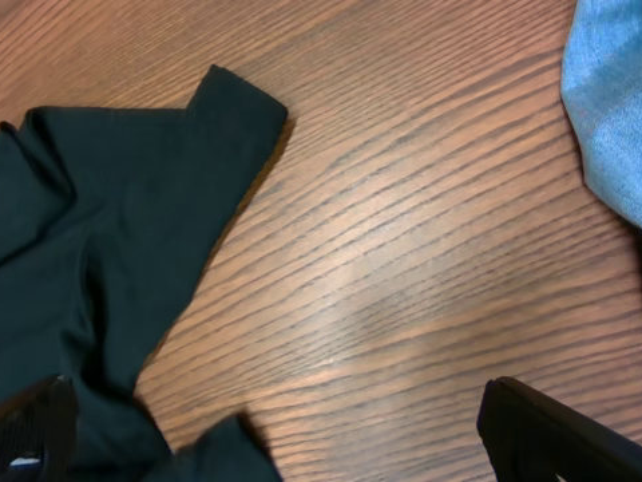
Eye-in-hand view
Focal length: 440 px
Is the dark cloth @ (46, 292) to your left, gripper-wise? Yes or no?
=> yes
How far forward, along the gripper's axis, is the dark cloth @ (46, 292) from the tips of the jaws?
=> The approach depth from the fingertips to the dark cloth @ (46, 292) is about 0.225 metres.
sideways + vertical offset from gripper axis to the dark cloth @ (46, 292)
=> The sideways and vertical offset from the gripper's axis to the dark cloth @ (46, 292) is 0.188 metres to the left and 0.112 metres down.
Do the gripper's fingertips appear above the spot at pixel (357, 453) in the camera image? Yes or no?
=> Yes.
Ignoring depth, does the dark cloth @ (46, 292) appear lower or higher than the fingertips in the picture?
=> In the picture, the dark cloth @ (46, 292) appears higher than the fingertips.
